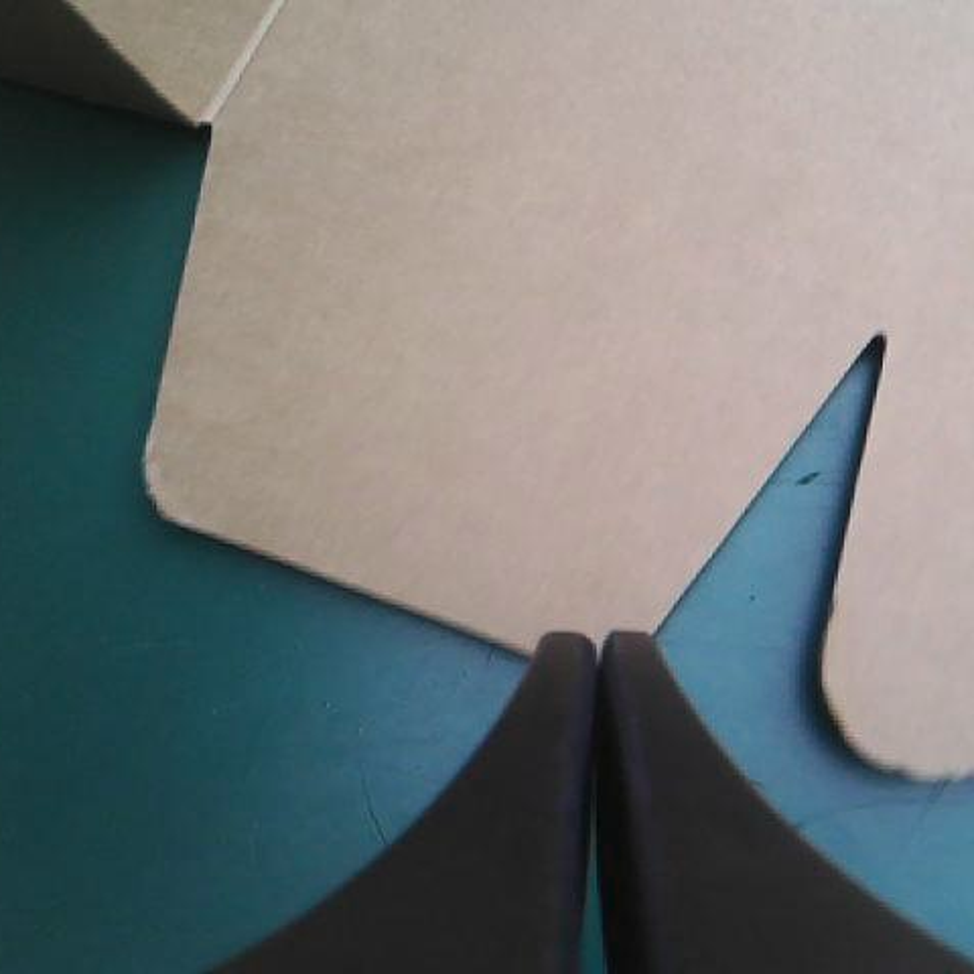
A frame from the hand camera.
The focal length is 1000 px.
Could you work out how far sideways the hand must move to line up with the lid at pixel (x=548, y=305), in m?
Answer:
0.011 m left.
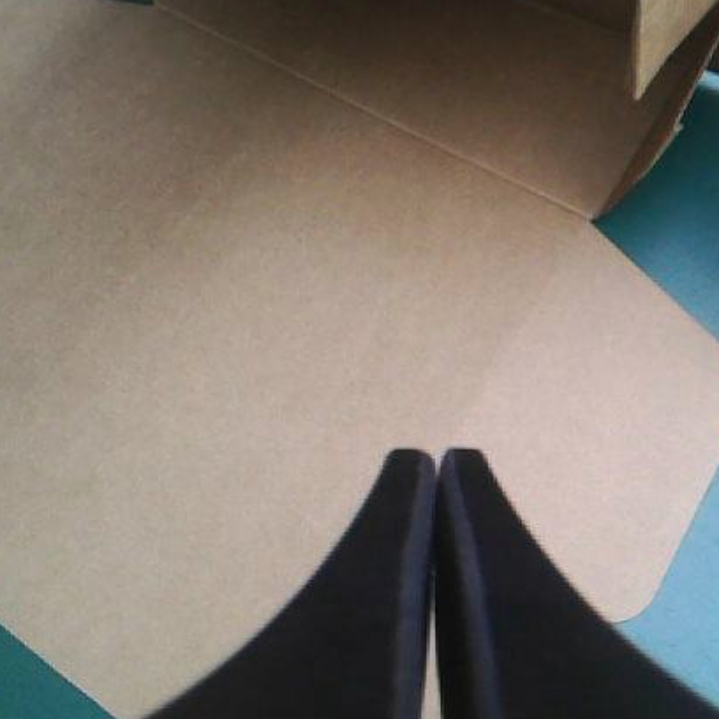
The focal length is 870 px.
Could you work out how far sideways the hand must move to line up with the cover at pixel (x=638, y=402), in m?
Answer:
0.091 m right.
